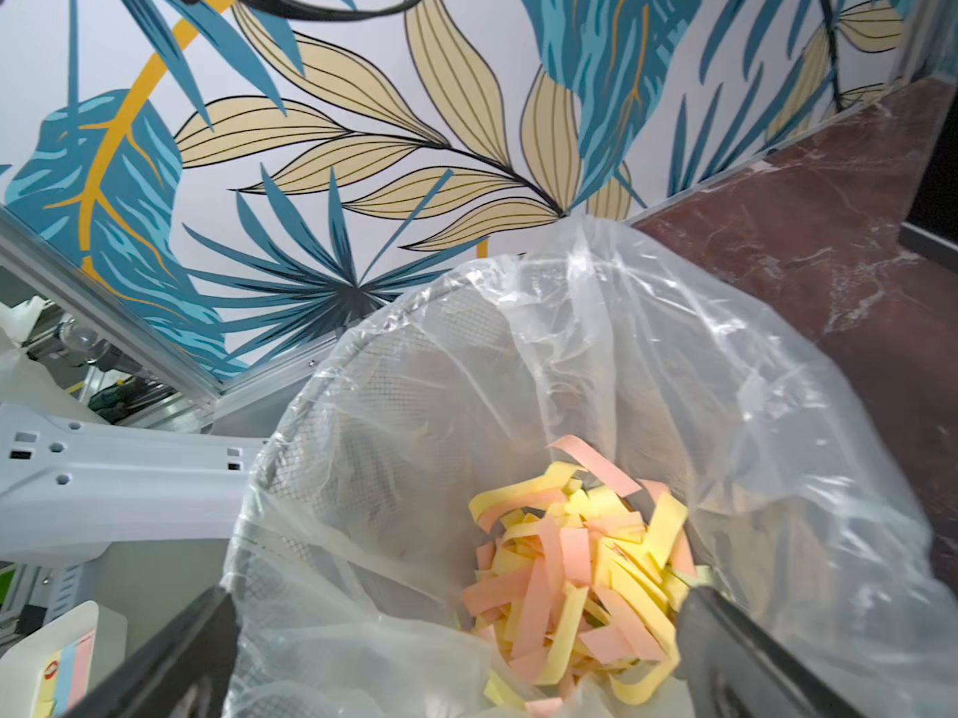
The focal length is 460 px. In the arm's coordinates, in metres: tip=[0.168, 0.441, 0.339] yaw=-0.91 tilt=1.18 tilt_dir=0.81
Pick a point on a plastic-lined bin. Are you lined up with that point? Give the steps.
Plastic-lined bin: pixel (272, 456)
Spot straight below the gripper: (577, 697)
Error right in the image ≈ -0.116 m
Error up in the image ≈ 0.080 m
Image right, in the arm's axes = (cos(yaw), sin(yaw)) = (cos(-0.91), sin(-0.91)) = (0.614, -0.790)
Image up, in the arm's axes = (-sin(yaw), cos(yaw)) = (0.790, 0.614)
Move = error right × image right + error up × image up = -0.116 × (0.614, -0.790) + 0.080 × (0.790, 0.614) = (-0.008, 0.141) m
Target = tip + move = (0.168, 0.441) + (-0.008, 0.141) = (0.160, 0.582) m
Distance to move = √((-0.008)² + 0.141²) = 0.141 m
Lined up (within 0.02 m)? 0.141 ≥ 0.02, so no
